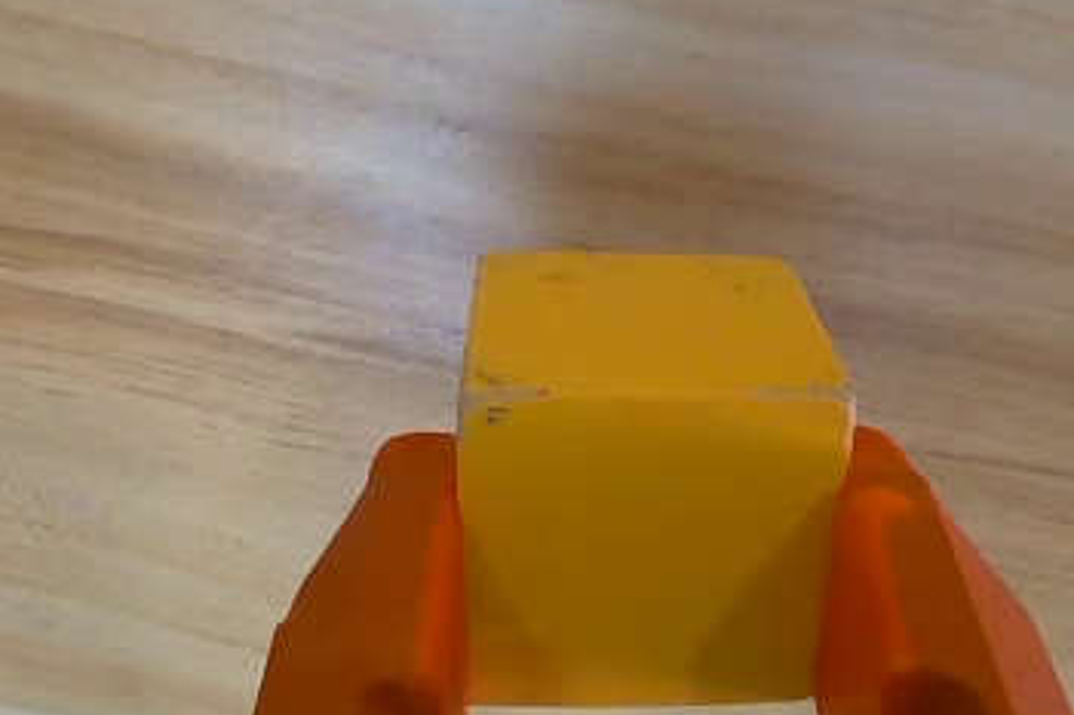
<question>Ignore everything else; how wide is the yellow cube?</question>
<answer>Approximately 3.9 cm</answer>
<question>The yellow cube — depth?</question>
<answer>Approximately 11.9 cm</answer>
